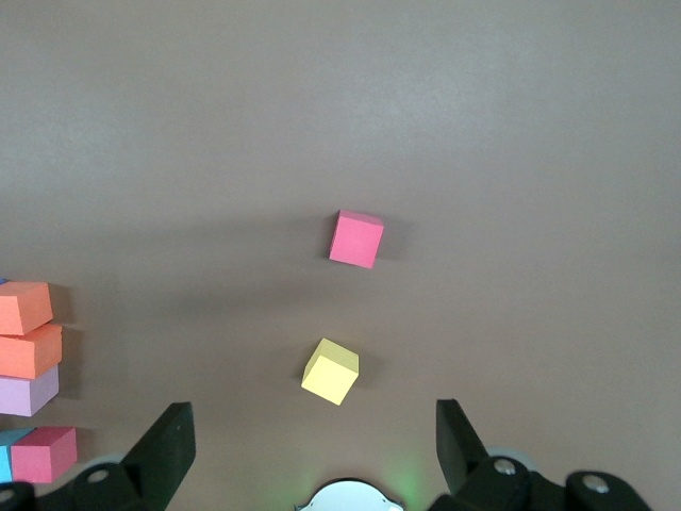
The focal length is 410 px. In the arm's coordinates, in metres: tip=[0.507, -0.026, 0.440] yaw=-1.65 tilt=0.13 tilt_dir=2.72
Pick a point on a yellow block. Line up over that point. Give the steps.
Yellow block: pixel (332, 369)
Where the gripper would land: (344, 232)
Offset right in the image ≈ -0.019 m
Offset up in the image ≈ -0.198 m
Image right, in the arm's axes = (cos(yaw), sin(yaw)) = (cos(-1.65), sin(-1.65)) = (-0.079, -0.997)
Image up, in the arm's axes = (-sin(yaw), cos(yaw)) = (0.997, -0.079)
Move = offset right · image right + offset up · image up = -0.019 · (-0.079, -0.997) + (-0.198) · (0.997, -0.079) = (-0.196, 0.035) m
Target = tip + move = (0.507, -0.026) + (-0.196, 0.035) = (0.311, 0.009) m
Distance to move = √((-0.196)² + 0.035²) = 0.199 m
Already lined up (within 0.02 m)? 0.199 ≥ 0.02, so no
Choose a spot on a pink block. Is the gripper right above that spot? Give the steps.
Pink block: pixel (358, 234)
Where the gripper would land: (344, 232)
Offset right in the image ≈ 0.017 m
Offset up in the image ≈ -0.003 m
Image right, in the arm's axes = (cos(yaw), sin(yaw)) = (cos(-1.65), sin(-1.65)) = (-0.079, -0.997)
Image up, in the arm's axes = (-sin(yaw), cos(yaw)) = (0.997, -0.079)
Move = offset right · image right + offset up · image up = 0.017 · (-0.079, -0.997) + (-0.003) · (0.997, -0.079) = (-0.004, -0.017) m
Target = tip + move = (0.507, -0.026) + (-0.004, -0.017) = (0.503, -0.043) m
Distance to move = √((-0.004)² + (-0.017)²) = 0.017 m
Lined up (within 0.02 m)? 0.017 < 0.02, so yes
